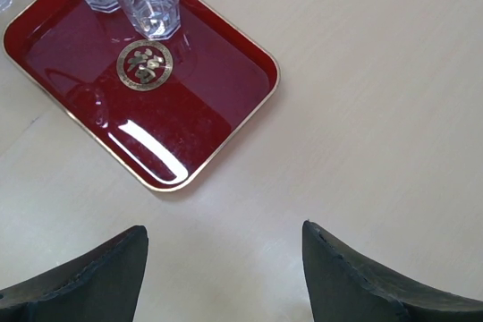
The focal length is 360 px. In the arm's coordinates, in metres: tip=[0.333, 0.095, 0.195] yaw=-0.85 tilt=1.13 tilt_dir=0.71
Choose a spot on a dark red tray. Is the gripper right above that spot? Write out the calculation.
Dark red tray: pixel (165, 131)
Where the gripper would land: (229, 257)
Error right in the picture ≈ -0.059 m
Error up in the picture ≈ 0.117 m
Picture right, in the arm's axes = (cos(yaw), sin(yaw)) = (cos(-0.85), sin(-0.85)) = (0.660, -0.751)
Picture up, in the arm's axes = (-sin(yaw), cos(yaw)) = (0.751, 0.660)
Move = error right * picture right + error up * picture up = -0.059 * (0.660, -0.751) + 0.117 * (0.751, 0.660) = (0.049, 0.122) m
Target = tip + move = (0.333, 0.095) + (0.049, 0.122) = (0.382, 0.217) m
Distance to move = sqrt(0.049^2 + 0.122^2) = 0.131 m
Lined up (within 0.02 m)? 0.131 >= 0.02, so no
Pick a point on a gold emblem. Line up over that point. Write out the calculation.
Gold emblem: pixel (146, 61)
Where the gripper would land: (229, 257)
Error right in the picture ≈ -0.080 m
Error up in the picture ≈ 0.189 m
Picture right, in the arm's axes = (cos(yaw), sin(yaw)) = (cos(-0.85), sin(-0.85)) = (0.660, -0.751)
Picture up, in the arm's axes = (-sin(yaw), cos(yaw)) = (0.751, 0.660)
Move = error right * picture right + error up * picture up = -0.080 * (0.660, -0.751) + 0.189 * (0.751, 0.660) = (0.089, 0.185) m
Target = tip + move = (0.333, 0.095) + (0.089, 0.185) = (0.422, 0.280) m
Distance to move = sqrt(0.089^2 + 0.185^2) = 0.205 m
Lined up before the move (within 0.02 m)? 0.205 >= 0.02, so no
